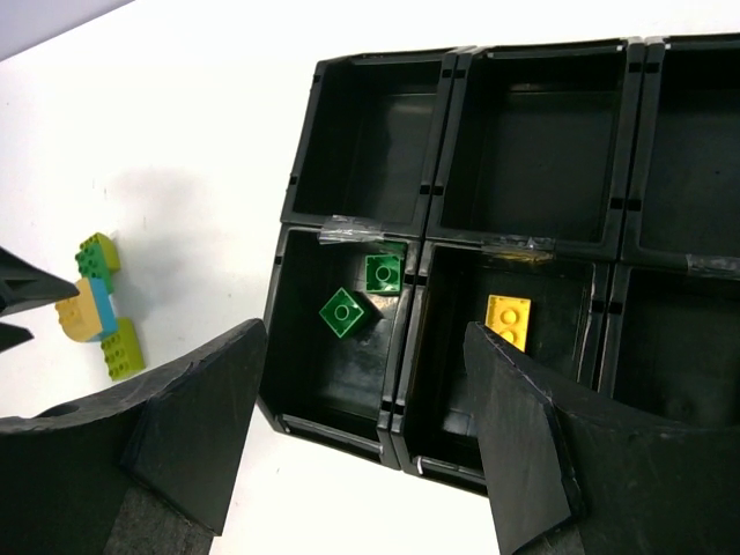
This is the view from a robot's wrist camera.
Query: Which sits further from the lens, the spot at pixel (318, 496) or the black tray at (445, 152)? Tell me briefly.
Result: The spot at pixel (318, 496) is further.
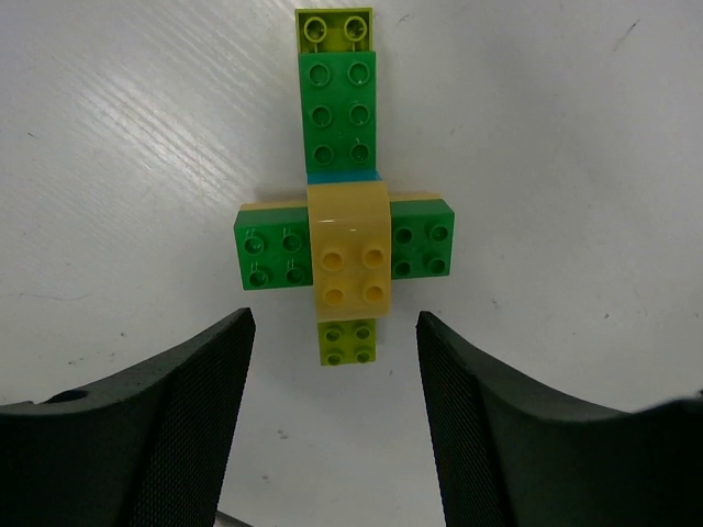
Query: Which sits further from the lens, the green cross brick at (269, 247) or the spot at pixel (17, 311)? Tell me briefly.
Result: The spot at pixel (17, 311) is further.
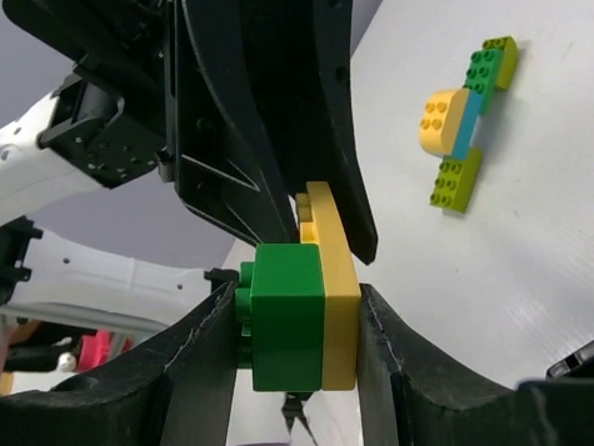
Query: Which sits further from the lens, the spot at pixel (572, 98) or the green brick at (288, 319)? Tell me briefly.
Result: The spot at pixel (572, 98) is further.
